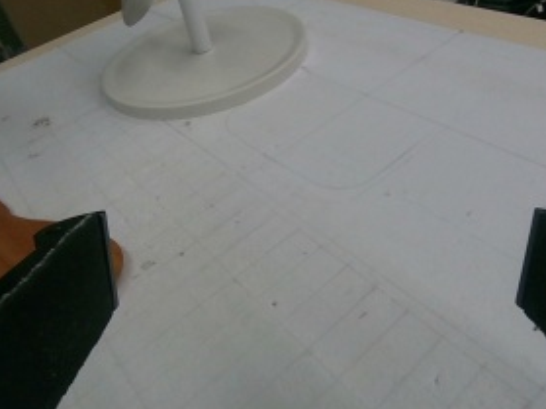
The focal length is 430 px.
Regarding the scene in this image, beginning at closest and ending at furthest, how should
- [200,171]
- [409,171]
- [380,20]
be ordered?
[409,171] → [200,171] → [380,20]

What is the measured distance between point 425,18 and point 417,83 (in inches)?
5.03

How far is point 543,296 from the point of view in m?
0.08

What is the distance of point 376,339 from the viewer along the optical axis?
19.5 centimetres

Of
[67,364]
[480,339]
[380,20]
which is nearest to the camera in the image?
[67,364]

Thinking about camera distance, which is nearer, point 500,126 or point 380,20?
point 500,126

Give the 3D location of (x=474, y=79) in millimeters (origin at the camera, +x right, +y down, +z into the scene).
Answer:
(156, -97, 329)

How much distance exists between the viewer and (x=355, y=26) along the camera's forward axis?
43.0cm

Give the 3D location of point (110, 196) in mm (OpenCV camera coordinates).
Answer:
(-116, -6, 303)

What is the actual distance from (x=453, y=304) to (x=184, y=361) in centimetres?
13.1

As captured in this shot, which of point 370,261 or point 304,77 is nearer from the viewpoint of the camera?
point 370,261

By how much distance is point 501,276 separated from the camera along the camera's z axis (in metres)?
0.21

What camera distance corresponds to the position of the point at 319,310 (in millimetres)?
210

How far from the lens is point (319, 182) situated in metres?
0.28

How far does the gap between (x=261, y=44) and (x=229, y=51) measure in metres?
0.03

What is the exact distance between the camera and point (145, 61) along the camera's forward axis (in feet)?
1.41

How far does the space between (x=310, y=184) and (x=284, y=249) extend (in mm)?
54

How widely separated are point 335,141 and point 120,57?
10.87 inches

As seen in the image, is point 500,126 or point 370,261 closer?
point 370,261

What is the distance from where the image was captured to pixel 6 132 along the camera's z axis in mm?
401

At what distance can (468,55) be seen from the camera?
355 mm

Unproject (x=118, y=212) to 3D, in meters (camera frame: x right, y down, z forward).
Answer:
(-0.106, 0.005, 0.289)

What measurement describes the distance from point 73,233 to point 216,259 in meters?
0.17
